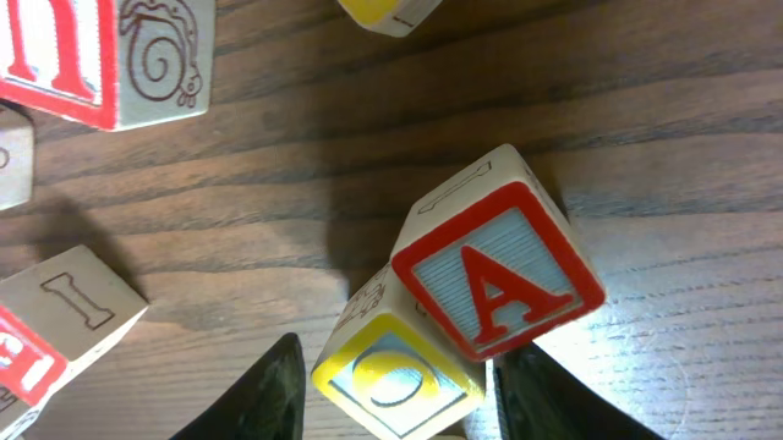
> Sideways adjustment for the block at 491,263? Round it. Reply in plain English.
The TCP must translate sideways to align with the block at 491,263, by 0.02 metres to the right.
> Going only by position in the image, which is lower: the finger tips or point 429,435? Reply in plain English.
Point 429,435 is lower in the image.
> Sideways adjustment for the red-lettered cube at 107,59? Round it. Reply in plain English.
The TCP must translate sideways to align with the red-lettered cube at 107,59, by 0.05 metres to the left.
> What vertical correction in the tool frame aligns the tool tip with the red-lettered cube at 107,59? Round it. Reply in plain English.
In tool coordinates, the vertical delta from the gripper's pointing axis to the red-lettered cube at 107,59 is 0.07 metres up.
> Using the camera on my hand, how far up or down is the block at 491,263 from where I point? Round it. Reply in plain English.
In the end effector frame, the vertical misalignment between the approach axis and the block at 491,263 is 0.03 metres up.
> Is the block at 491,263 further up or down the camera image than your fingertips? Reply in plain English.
In the camera image, the block at 491,263 appears further up.
